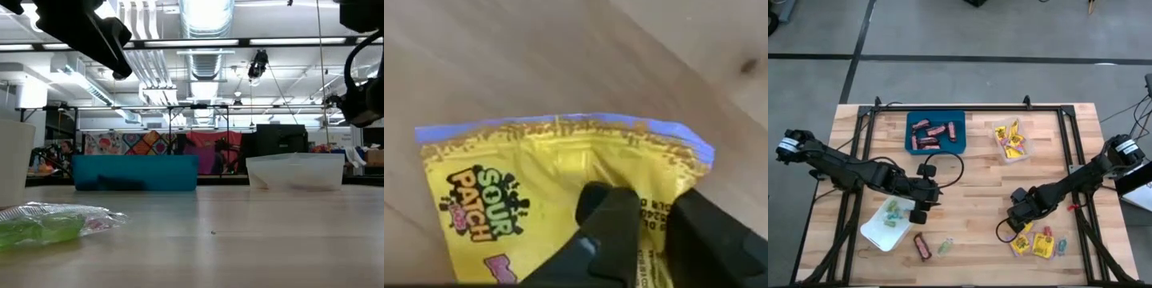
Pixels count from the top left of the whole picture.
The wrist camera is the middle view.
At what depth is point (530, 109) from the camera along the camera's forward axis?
0.109m

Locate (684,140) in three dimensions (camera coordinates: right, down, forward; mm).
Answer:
(28, -1, 101)

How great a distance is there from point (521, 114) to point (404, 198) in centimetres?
4.7

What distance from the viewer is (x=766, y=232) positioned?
11.0 cm

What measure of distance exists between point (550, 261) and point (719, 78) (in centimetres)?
6.2

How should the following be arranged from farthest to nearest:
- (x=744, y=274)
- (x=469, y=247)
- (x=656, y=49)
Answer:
(x=469, y=247)
(x=656, y=49)
(x=744, y=274)

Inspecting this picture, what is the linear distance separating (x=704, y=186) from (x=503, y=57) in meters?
0.064

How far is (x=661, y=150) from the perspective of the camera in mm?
101

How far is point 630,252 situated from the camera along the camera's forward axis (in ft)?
0.221

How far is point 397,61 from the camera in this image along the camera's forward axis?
111 mm

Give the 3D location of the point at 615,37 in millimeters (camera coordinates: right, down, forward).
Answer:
(10, -26, 98)

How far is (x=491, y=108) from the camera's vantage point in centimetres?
11.1

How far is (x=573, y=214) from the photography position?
113 mm

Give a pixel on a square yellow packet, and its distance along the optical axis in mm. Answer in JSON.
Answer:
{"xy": [536, 192], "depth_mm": 113}

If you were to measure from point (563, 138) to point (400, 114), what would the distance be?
0.154 feet

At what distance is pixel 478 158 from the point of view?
0.371ft

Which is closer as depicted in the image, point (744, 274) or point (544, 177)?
point (744, 274)
